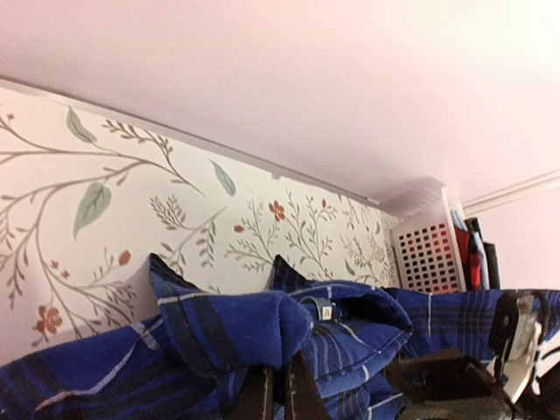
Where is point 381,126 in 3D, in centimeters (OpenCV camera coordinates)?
(9.1, -7.0, 24.4)

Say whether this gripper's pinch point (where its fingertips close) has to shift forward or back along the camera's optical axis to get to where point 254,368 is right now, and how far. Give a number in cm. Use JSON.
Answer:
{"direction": "back", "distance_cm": 1.7}

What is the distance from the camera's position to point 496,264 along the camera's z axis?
1.008ft

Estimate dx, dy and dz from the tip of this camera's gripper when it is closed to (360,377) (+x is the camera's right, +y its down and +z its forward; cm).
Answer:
(3.9, 2.9, 2.8)

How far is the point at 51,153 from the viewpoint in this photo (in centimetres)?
12.2

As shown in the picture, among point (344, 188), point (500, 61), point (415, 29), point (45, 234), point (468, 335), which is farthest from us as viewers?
point (344, 188)

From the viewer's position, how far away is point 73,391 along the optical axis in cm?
9.3

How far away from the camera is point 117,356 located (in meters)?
0.116

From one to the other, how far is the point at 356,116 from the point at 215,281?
0.162 metres

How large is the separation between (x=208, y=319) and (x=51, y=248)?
0.286 ft

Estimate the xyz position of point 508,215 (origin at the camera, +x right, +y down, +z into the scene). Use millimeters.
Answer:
(527, 22, 539)

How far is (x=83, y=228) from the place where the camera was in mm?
128

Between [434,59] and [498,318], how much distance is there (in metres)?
0.207

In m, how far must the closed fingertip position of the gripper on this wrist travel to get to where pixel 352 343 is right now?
0.061

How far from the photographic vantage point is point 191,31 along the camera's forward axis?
0.128 m

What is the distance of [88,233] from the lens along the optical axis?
130 mm

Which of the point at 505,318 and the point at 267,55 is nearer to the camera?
the point at 267,55

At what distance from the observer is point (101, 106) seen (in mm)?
158

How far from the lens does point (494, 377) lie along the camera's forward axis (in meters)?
0.176

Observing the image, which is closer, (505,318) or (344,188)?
(505,318)

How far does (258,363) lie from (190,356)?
0.029 m

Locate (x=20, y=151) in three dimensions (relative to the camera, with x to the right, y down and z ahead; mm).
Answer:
(-128, -27, 109)

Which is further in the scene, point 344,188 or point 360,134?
point 344,188

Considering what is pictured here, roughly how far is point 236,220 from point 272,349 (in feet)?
0.450

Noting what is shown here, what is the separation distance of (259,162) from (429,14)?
0.179 meters

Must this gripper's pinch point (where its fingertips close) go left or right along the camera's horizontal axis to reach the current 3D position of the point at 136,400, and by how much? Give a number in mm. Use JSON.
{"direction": "left", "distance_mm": 68}

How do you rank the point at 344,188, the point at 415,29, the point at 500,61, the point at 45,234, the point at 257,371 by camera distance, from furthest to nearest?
the point at 344,188, the point at 500,61, the point at 415,29, the point at 45,234, the point at 257,371
